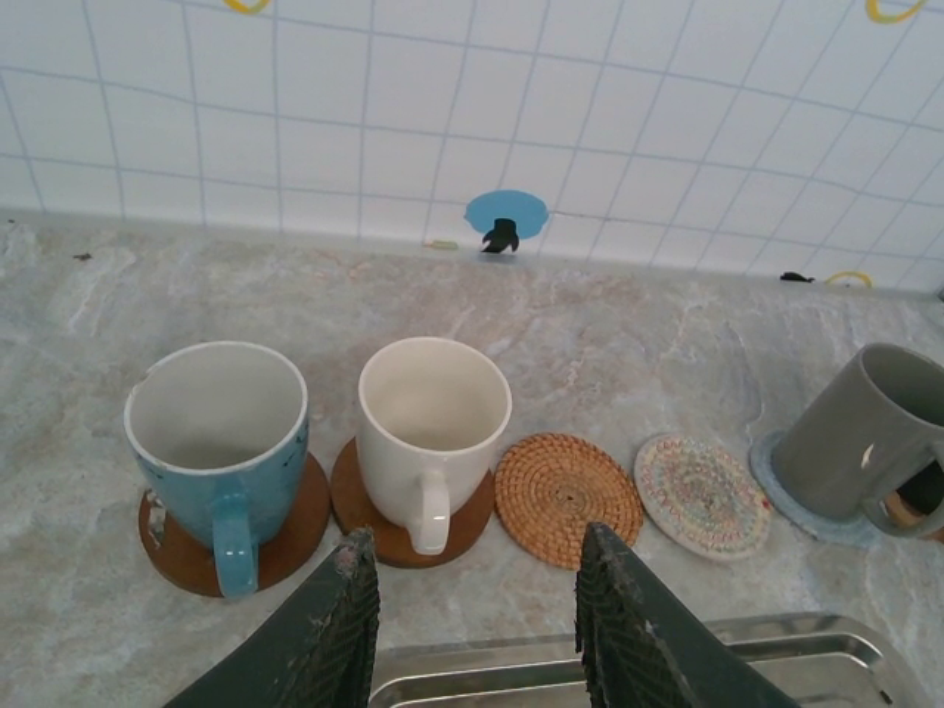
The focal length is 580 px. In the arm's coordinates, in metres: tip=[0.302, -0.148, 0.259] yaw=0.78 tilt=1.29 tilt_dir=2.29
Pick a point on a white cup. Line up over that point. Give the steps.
White cup: pixel (434, 397)
Where the gripper would land: below the image
Gap right in the image ≈ 0.012 m
Gap up in the image ≈ 0.192 m
Image right, in the arm's axes = (cos(yaw), sin(yaw)) = (cos(0.78), sin(0.78)) = (0.711, 0.703)
Image up, in the arm's axes = (-sin(yaw), cos(yaw)) = (-0.703, 0.711)
Move = gap right × image right + gap up × image up = 0.012 × (0.711, 0.703) + 0.192 × (-0.703, 0.711) = (-0.126, 0.145) m
New position = tip + move = (0.302, -0.148) + (-0.126, 0.145) = (0.176, -0.003) m
Length of the move = √((-0.126)² + 0.145²) = 0.192 m
Lined up already (within 0.02 m)? 0.192 ≥ 0.02, so no
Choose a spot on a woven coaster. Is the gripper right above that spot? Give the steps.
Woven coaster: pixel (558, 483)
Where the gripper would land: below the image
Gap right in the image ≈ 0.112 m
Gap up in the image ≈ 0.190 m
Image right, in the arm's axes = (cos(yaw), sin(yaw)) = (cos(0.78), sin(0.78)) = (0.711, 0.703)
Image up, in the arm's axes = (-sin(yaw), cos(yaw)) = (-0.703, 0.711)
Move = gap right × image right + gap up × image up = 0.112 × (0.711, 0.703) + 0.190 × (-0.703, 0.711) = (-0.054, 0.214) m
New position = tip + move = (0.302, -0.148) + (-0.054, 0.214) = (0.248, 0.066) m
Length of the move = √((-0.054)² + 0.214²) = 0.221 m
Lined up (within 0.02 m)? 0.221 ≥ 0.02, so no
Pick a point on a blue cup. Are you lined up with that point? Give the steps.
Blue cup: pixel (217, 412)
Where the gripper would land: below the image
Gap right in the image ≈ -0.108 m
Gap up in the image ≈ 0.163 m
Image right, in the arm's axes = (cos(yaw), sin(yaw)) = (cos(0.78), sin(0.78)) = (0.711, 0.703)
Image up, in the arm's axes = (-sin(yaw), cos(yaw)) = (-0.703, 0.711)
Move = gap right × image right + gap up × image up = -0.108 × (0.711, 0.703) + 0.163 × (-0.703, 0.711) = (-0.191, 0.040) m
New position = tip + move = (0.302, -0.148) + (-0.191, 0.040) = (0.111, -0.108) m
Length of the move = √((-0.191)² + 0.040²) = 0.195 m
Lined up (within 0.02 m)? 0.195 ≥ 0.02, so no
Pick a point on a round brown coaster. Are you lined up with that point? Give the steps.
Round brown coaster: pixel (179, 556)
Where the gripper would land: below the image
Gap right in the image ≈ -0.119 m
Gap up in the image ≈ 0.110 m
Image right, in the arm's axes = (cos(yaw), sin(yaw)) = (cos(0.78), sin(0.78)) = (0.711, 0.703)
Image up, in the arm's axes = (-sin(yaw), cos(yaw)) = (-0.703, 0.711)
Move = gap right × image right + gap up × image up = -0.119 × (0.711, 0.703) + 0.110 × (-0.703, 0.711) = (-0.162, -0.005) m
New position = tip + move = (0.302, -0.148) + (-0.162, -0.005) = (0.140, -0.153) m
Length of the move = √((-0.162)² + (-0.005)²) = 0.162 m
Lined up (within 0.02 m)? 0.162 ≥ 0.02, so no
